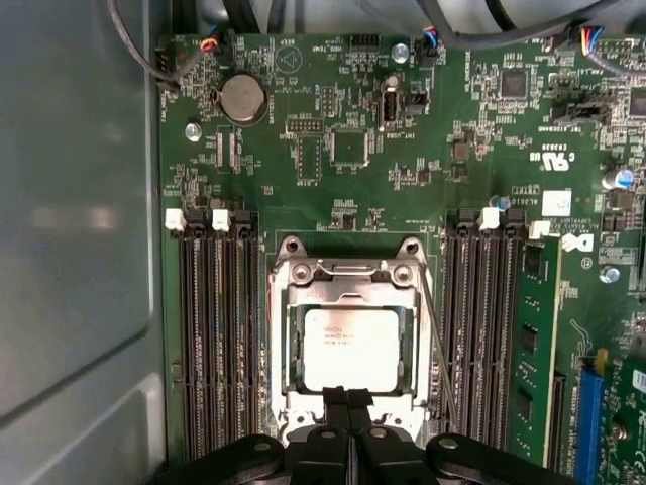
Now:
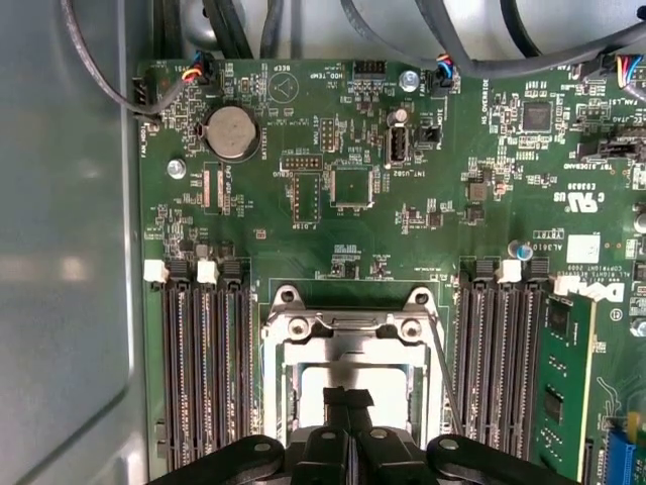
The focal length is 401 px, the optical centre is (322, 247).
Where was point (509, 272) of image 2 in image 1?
[488, 219]
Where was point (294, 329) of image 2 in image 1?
[298, 275]
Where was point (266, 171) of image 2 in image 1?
[273, 133]
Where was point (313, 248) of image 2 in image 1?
[315, 202]
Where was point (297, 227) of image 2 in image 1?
[300, 184]
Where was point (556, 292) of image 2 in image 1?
[531, 237]
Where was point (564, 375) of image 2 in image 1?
[537, 310]
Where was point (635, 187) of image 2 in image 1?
[602, 147]
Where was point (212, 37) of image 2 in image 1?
[225, 16]
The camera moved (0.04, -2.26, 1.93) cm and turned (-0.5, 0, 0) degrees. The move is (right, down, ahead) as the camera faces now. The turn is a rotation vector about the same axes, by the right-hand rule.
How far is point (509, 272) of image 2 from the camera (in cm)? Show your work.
Match in image 1: (488, 219)
Lens distortion: small
Without the rotation = (488, 219) rotated by (0.5, 0, 0) degrees = (488, 215)
Shift in y = 215 - 272 = -57 px
Pixels from centre = 215 - 247 = -32 px
Depth = (focal length * move down - pixels from centre * move ahead) / shift = (401 * (-2.26) - (-32) * 1.93) / (-57) = (-906.26 - (-61.76)) / (-57) = -844.5 / (-57) = 14.8 cm
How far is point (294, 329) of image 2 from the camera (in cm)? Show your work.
Match in image 1: (298, 275)
Lens distortion: small
Without the rotation = (298, 275) rotated by (0.5, 0, 0) degrees = (298, 271)
Shift in y = 271 - 329 = -58 px
Pixels from centre = 271 - 247 = 24 px
Depth = (focal length * move down - pixels from centre * move ahead) / shift = (401 * (-2.26) - 24 * 1.93) / (-58) = (-906.26 - 46.32) / (-58) = -952.58 / (-58) = 16.4 cm
